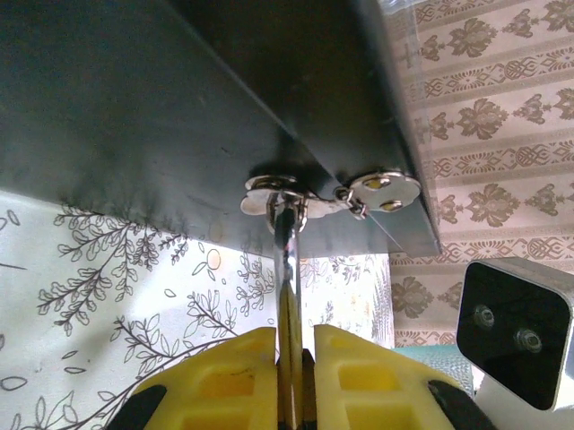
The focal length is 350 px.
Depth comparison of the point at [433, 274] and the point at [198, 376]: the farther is the point at [433, 274].
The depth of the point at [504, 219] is 53 cm.
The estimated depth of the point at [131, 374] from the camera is 10 cm.
